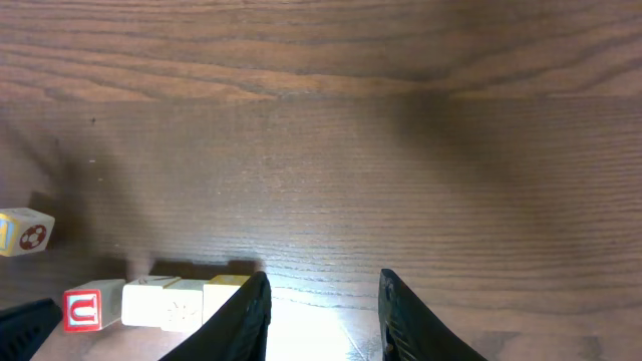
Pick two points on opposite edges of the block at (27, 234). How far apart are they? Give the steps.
Real span: about 3.8 cm
Opposite edges: (27, 208), (27, 253)
Span in the image = 253 - 208 = 45 px
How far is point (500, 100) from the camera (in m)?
0.25
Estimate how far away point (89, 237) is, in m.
0.28
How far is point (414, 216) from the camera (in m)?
0.26
